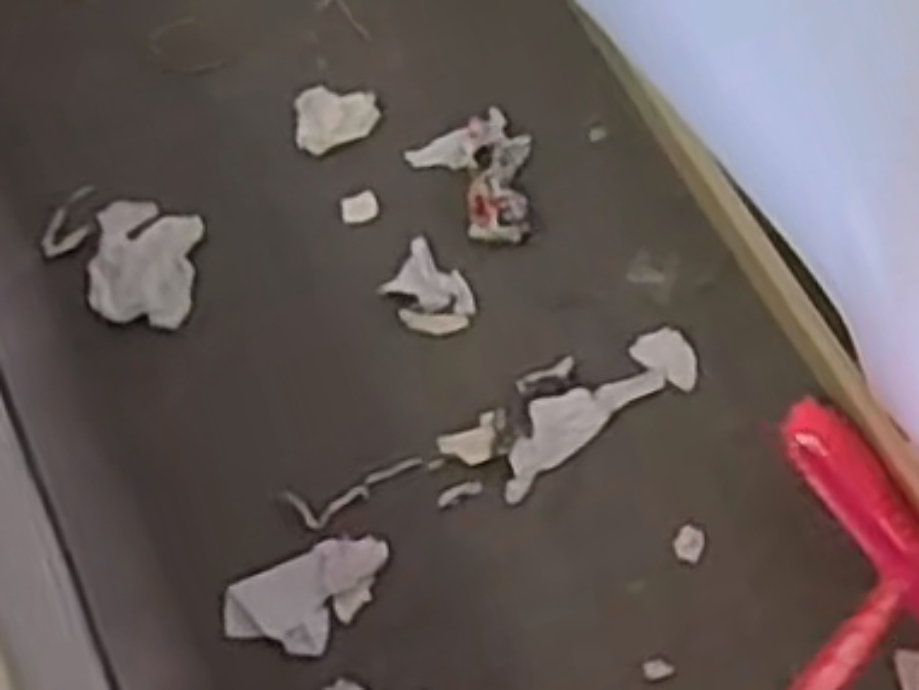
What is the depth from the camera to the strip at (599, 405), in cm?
126.3
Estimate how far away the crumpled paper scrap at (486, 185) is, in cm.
136.6
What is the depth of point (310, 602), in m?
1.196
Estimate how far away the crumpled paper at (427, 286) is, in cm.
132.1
